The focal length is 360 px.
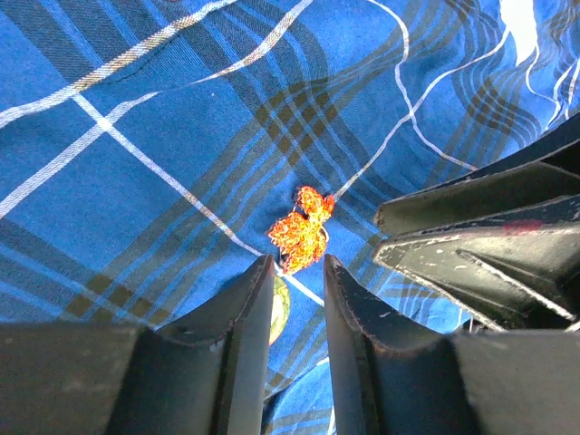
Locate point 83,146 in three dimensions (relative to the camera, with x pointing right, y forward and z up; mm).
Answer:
(-70, 117, 24)

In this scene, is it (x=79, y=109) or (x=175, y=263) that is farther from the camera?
(x=175, y=263)

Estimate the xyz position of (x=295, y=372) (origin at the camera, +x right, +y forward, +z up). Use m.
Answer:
(0.001, 0.197, -0.086)

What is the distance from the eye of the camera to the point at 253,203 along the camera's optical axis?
161 millimetres

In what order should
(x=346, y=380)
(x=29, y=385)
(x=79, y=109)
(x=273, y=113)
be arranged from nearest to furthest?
(x=29, y=385) → (x=346, y=380) → (x=79, y=109) → (x=273, y=113)

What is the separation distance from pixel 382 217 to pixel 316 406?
0.129 metres

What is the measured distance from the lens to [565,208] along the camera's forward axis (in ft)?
0.416

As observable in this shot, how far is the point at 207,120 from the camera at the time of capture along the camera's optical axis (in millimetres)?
139

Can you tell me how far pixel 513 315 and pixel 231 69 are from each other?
6.13 inches

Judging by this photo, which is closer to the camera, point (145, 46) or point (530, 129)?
point (145, 46)

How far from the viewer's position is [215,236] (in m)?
0.154

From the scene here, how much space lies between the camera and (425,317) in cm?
26.5

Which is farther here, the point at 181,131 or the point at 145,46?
the point at 181,131

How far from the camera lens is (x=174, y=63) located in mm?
105

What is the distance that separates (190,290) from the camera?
6.02 inches

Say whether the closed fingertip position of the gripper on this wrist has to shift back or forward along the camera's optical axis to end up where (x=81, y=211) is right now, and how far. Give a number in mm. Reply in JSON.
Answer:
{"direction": "back", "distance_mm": 28}

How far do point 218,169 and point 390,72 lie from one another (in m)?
0.109

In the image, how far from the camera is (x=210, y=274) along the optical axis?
157mm

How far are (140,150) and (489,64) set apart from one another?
225 millimetres

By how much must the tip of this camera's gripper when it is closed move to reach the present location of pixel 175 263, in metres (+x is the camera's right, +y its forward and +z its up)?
(-0.050, -0.004, 0.001)

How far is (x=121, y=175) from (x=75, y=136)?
0.019 meters

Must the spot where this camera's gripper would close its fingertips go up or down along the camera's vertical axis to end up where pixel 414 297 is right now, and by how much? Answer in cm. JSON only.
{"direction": "down", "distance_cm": 3.8}

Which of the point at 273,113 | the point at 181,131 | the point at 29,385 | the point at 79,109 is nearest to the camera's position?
the point at 29,385

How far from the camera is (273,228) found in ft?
0.558

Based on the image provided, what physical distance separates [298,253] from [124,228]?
0.274 ft

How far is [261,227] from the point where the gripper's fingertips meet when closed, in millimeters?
29

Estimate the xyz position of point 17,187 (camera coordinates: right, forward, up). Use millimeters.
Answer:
(-87, 109, 10)
